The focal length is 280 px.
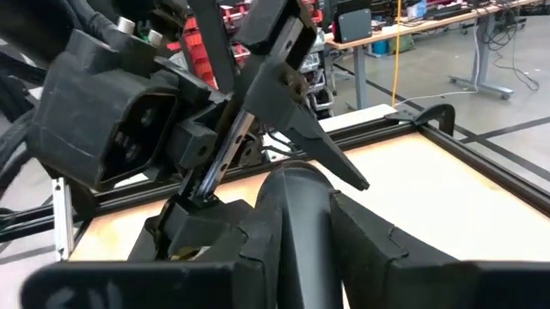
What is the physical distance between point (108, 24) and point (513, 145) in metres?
2.372

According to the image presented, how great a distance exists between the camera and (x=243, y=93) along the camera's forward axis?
0.161 metres

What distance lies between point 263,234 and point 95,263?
4.0 centimetres

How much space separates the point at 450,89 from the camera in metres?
2.776

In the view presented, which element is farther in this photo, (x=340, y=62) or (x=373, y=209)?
(x=340, y=62)

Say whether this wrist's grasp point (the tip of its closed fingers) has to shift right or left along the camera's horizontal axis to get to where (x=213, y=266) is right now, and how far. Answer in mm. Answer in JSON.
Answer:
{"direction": "left", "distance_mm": 19}

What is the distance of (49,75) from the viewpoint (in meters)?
0.113

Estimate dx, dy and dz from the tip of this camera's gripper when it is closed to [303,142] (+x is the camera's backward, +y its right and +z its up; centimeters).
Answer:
(-3.7, 0.3, 2.6)

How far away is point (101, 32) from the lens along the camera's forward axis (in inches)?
5.62

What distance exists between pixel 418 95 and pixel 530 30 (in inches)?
100.75

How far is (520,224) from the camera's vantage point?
362 millimetres

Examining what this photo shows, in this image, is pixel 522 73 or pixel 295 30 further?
pixel 522 73

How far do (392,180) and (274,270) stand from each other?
463 millimetres

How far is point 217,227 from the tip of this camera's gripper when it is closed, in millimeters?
78

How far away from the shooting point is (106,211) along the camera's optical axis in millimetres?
581

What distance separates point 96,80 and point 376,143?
56.9 centimetres

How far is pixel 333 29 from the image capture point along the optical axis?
2.075 metres

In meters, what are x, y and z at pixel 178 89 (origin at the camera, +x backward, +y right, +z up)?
(-0.151, -0.054, 0.037)

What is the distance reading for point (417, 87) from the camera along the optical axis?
9.770ft

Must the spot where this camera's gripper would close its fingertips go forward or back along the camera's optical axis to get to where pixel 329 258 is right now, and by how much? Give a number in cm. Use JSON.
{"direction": "back", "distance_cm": 2.2}

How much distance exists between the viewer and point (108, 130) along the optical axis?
113 mm

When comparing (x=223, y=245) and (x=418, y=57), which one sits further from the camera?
(x=418, y=57)

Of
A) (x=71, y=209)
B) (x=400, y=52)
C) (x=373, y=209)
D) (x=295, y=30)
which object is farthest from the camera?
(x=400, y=52)

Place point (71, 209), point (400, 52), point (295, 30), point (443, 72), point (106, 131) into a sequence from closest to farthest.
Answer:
point (106, 131)
point (295, 30)
point (71, 209)
point (443, 72)
point (400, 52)

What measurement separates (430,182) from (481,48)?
2.661 m

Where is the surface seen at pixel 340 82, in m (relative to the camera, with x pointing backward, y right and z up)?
(-3.387, 0.774, 0.901)

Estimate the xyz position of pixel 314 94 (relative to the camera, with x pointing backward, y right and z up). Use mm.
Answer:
(-2248, 305, 500)
